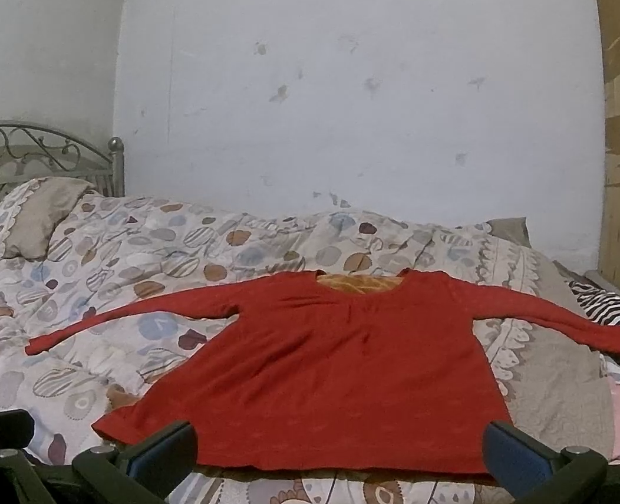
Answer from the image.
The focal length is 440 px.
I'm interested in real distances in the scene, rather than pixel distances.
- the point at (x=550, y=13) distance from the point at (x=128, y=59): 2.10 m
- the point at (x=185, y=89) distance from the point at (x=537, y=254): 1.80 m
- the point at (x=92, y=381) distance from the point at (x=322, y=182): 1.51 m
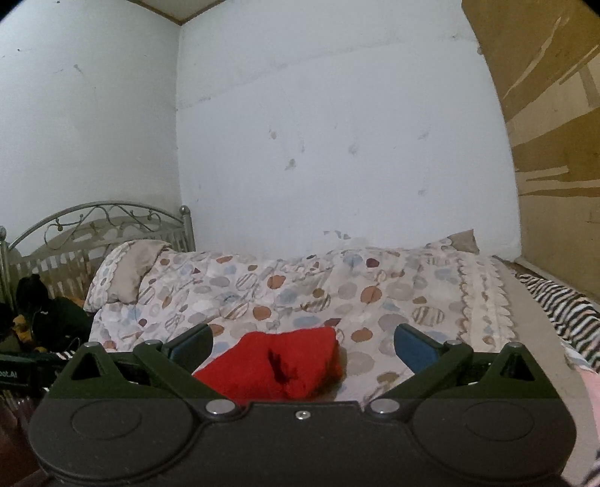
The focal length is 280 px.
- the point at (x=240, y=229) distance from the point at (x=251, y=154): 0.54 m
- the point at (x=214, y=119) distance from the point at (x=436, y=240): 1.79 m
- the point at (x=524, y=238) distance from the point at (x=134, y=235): 2.42 m
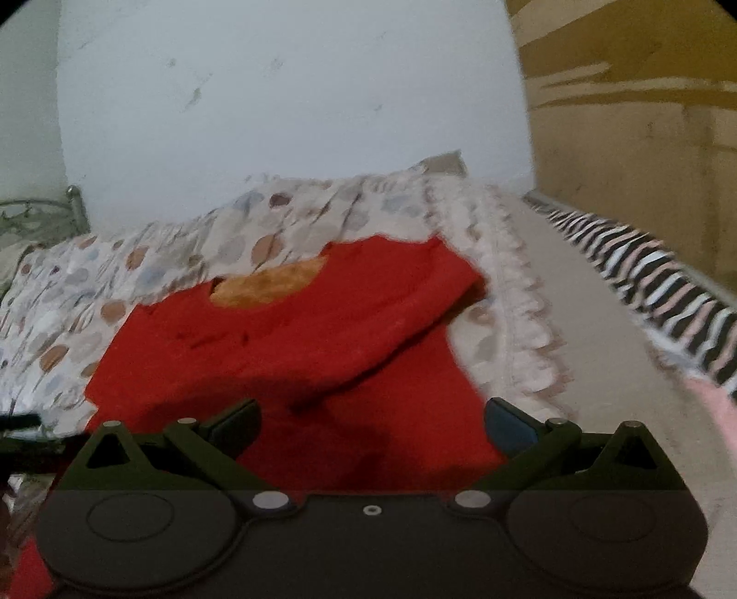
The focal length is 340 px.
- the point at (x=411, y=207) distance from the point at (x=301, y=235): 0.18 m
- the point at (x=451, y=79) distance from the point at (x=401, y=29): 0.30 m
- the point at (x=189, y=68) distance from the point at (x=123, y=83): 0.43 m
